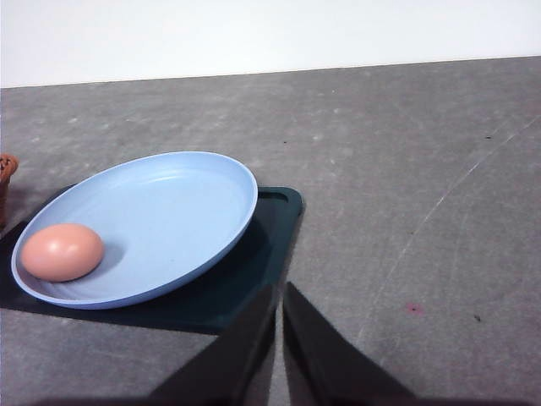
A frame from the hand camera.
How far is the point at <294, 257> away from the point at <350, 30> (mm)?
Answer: Close to 490 millimetres.
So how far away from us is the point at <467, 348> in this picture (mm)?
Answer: Approximately 221 millimetres.
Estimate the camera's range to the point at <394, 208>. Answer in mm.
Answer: That's 335 millimetres.
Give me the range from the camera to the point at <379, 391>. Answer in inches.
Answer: It's 2.6 inches away.
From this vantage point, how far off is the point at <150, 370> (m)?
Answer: The depth is 0.233 metres.
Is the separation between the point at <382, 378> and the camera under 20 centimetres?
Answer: Yes.
